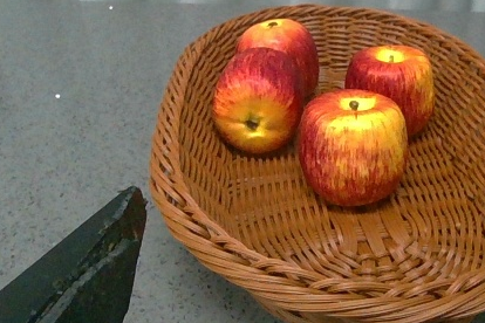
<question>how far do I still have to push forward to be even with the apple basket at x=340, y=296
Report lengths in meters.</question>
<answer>approx. 0.04 meters</answer>
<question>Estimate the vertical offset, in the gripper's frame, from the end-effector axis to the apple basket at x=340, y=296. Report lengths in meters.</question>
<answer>down: 0.08 meters</answer>
